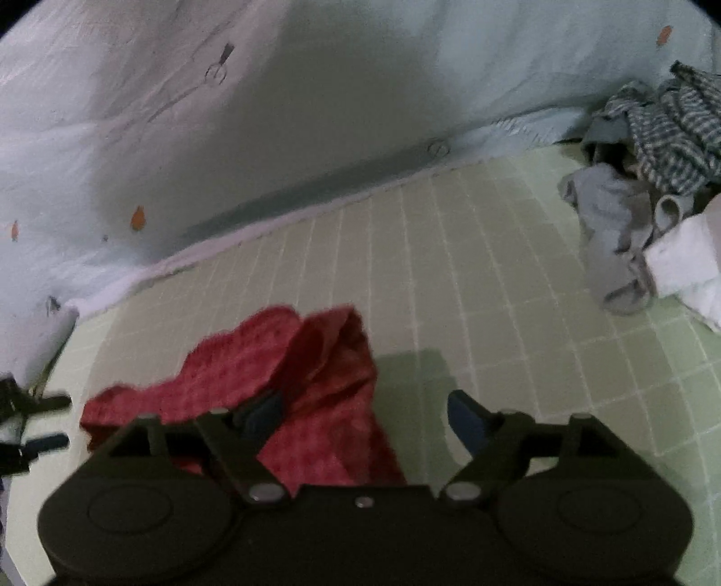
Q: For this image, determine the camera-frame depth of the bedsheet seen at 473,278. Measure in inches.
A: about 10.6 inches
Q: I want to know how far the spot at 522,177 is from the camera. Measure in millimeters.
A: about 332 millimeters
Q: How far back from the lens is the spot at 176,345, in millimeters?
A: about 363 millimeters
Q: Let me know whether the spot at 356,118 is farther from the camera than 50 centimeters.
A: no
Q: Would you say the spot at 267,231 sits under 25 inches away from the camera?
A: yes
